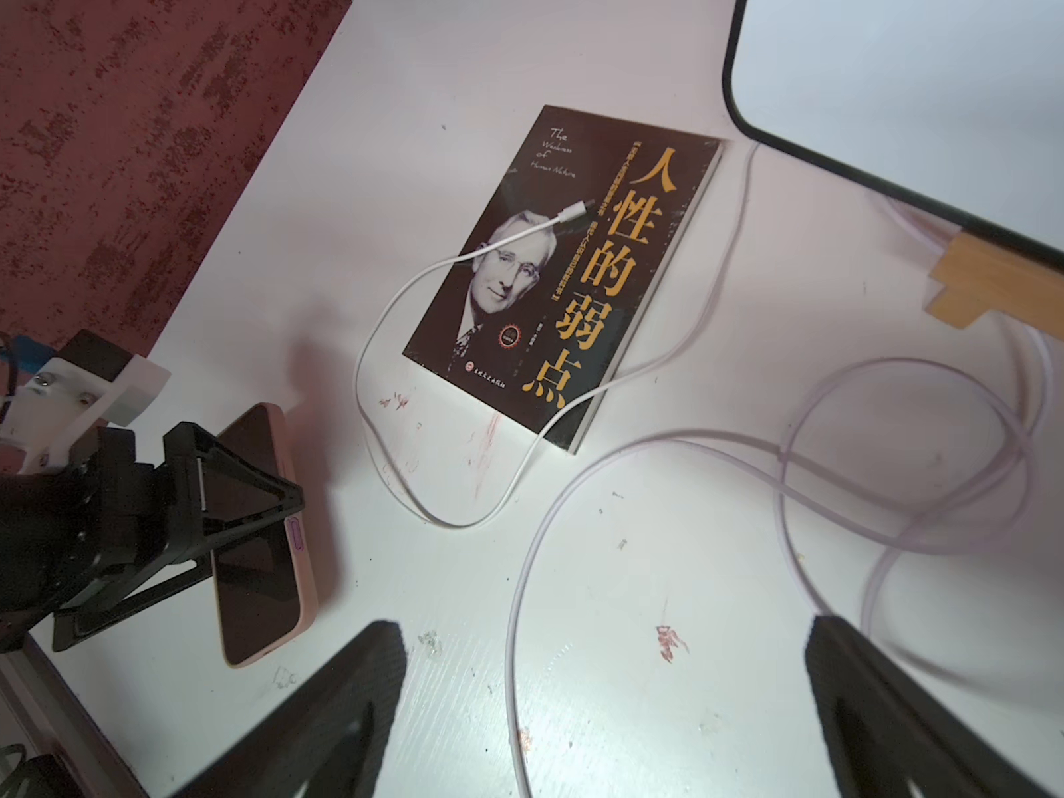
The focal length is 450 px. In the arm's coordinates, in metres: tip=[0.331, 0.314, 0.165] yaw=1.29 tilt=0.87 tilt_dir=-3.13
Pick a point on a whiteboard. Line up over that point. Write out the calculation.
Whiteboard: pixel (1053, 120)
Going straight down, the gripper lands at: (696, 603)
Gap right in the image ~ 0.146 m
Gap up in the image ~ 0.154 m
Image right, in the arm's axes = (cos(yaw), sin(yaw)) = (cos(1.29), sin(1.29)) = (0.277, 0.961)
Image up, in the arm's axes = (-sin(yaw), cos(yaw)) = (-0.961, 0.277)
Move = gap right * image right + gap up * image up = 0.146 * (0.277, 0.961) + 0.154 * (-0.961, 0.277) = (-0.108, 0.183) m
Target = tip + move = (0.331, 0.314) + (-0.108, 0.183) = (0.223, 0.497) m
Length of the move = sqrt((-0.108)**2 + 0.183**2) = 0.212 m
Already lined up (within 0.02 m)? 0.212 >= 0.02, so no
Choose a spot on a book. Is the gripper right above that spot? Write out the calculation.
Book: pixel (525, 330)
Going straight down, the gripper lands at: (696, 603)
Gap right in the image ~ -0.096 m
Gap up in the image ~ 0.149 m
Image right, in the arm's axes = (cos(yaw), sin(yaw)) = (cos(1.29), sin(1.29)) = (0.277, 0.961)
Image up, in the arm's axes = (-sin(yaw), cos(yaw)) = (-0.961, 0.277)
Move = gap right * image right + gap up * image up = -0.096 * (0.277, 0.961) + 0.149 * (-0.961, 0.277) = (-0.170, -0.051) m
Target = tip + move = (0.331, 0.314) + (-0.170, -0.051) = (0.161, 0.263) m
Length of the move = sqrt((-0.170)**2 + (-0.051)**2) = 0.177 m
Lined up (within 0.02 m)? 0.177 >= 0.02, so no
